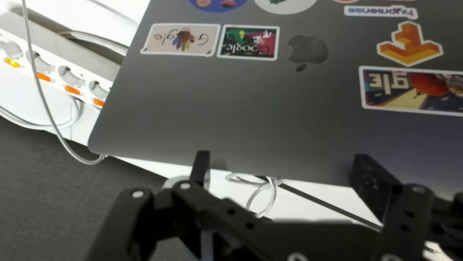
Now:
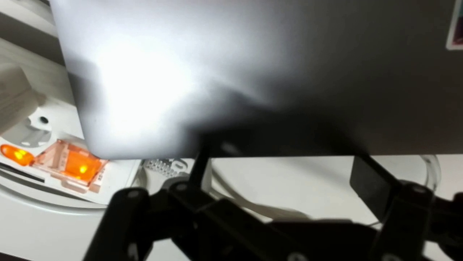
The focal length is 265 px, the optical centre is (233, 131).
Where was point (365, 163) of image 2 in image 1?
on the gripper
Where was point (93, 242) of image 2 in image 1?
on the gripper
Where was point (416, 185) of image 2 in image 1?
on the gripper
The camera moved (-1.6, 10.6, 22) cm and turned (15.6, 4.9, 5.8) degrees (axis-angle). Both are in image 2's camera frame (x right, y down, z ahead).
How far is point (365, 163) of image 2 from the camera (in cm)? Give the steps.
Same point in image 1: it moves with the camera, so can't triangulate
Depth by eye ≈ 14.5 cm
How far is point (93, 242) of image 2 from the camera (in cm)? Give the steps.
Same point in image 1: it moves with the camera, so can't triangulate
Depth by eye ≈ 8.2 cm
